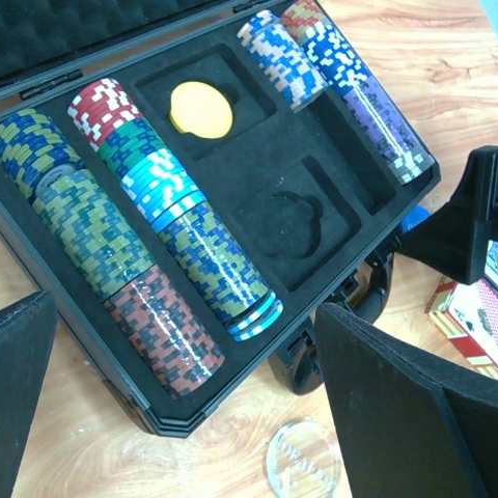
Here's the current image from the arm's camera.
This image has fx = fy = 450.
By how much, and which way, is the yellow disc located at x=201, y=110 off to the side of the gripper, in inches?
That's 0.3 inches to the right.
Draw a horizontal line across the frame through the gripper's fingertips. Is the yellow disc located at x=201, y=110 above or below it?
In the frame, the yellow disc located at x=201, y=110 is above the gripper's fingertips.
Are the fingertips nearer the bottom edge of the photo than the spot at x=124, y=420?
No.
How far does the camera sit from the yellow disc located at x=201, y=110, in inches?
That's 12.7 inches.
